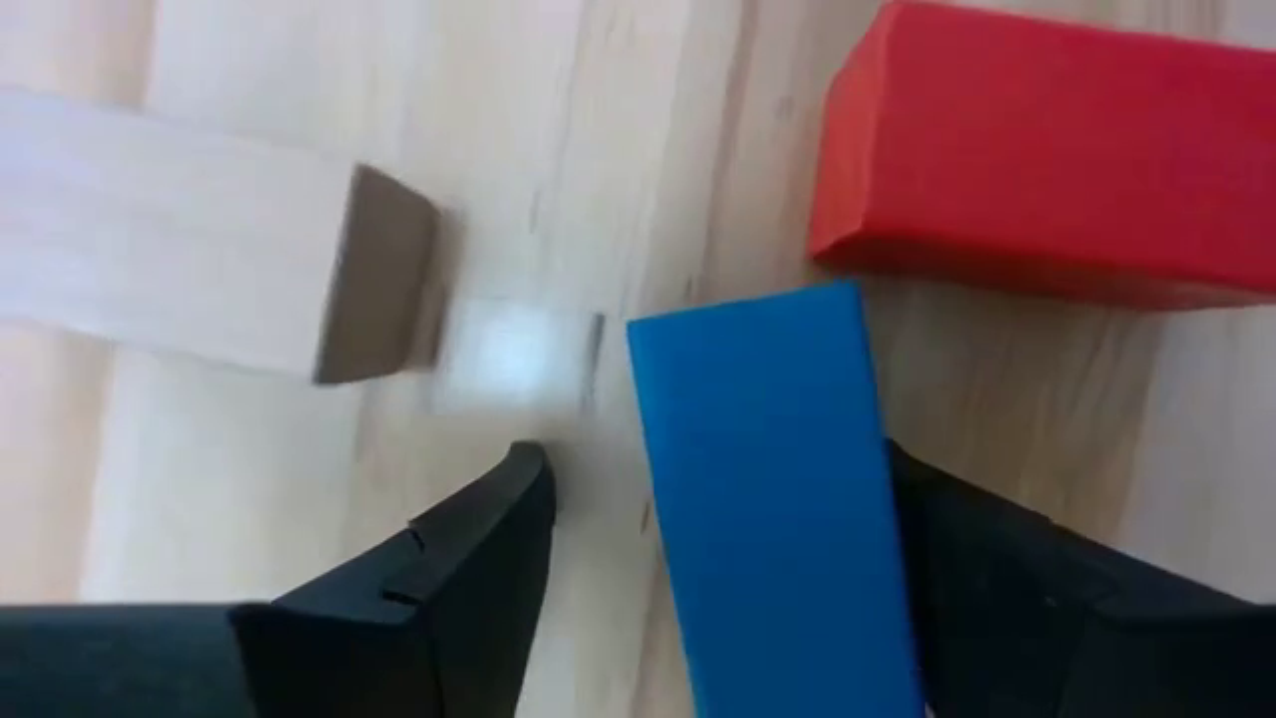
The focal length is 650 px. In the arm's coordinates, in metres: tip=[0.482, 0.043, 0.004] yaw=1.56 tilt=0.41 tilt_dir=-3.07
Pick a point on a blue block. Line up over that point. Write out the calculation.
Blue block: at (750, 367)
Where the gripper would land: (703, 478)
Error right in the image ≈ 0.004 m
Error up in the image ≈ 0.017 m
Image right, in the arm's axes = (cos(yaw), sin(yaw)) = (cos(1.56), sin(1.56)) = (0.011, 1.000)
Image up, in the arm's axes = (-sin(yaw), cos(yaw)) = (-1.000, 0.011)
Move = error right × image right + error up × image up = 0.004 × (0.011, 1.000) + 0.017 × (-1.000, 0.011) = (-0.017, 0.004) m
New position = tip + move = (0.482, 0.043) + (-0.017, 0.004) = (0.465, 0.047) m
Length of the move = √((-0.017)² + 0.004²) = 0.017 m
Lined up before the move (within 0.02 m)? 0.017 < 0.02, so yes
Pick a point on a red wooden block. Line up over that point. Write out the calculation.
Red wooden block: at (1047, 150)
Where the gripper would land: (703, 478)
Error right in the image ≈ 0.035 m
Error up in the image ≈ 0.039 m
Image right, in the arm's axes = (cos(yaw), sin(yaw)) = (cos(1.56), sin(1.56)) = (0.011, 1.000)
Image up, in the arm's axes = (-sin(yaw), cos(yaw)) = (-1.000, 0.011)
Move = error right × image right + error up × image up = 0.035 × (0.011, 1.000) + 0.039 × (-1.000, 0.011) = (-0.039, 0.035) m
New position = tip + move = (0.482, 0.043) + (-0.039, 0.035) = (0.443, 0.078) m
Length of the move = √((-0.039)² + 0.035²) = 0.052 m
Lined up before the move (within 0.02 m)? 0.052 ≥ 0.02, so no
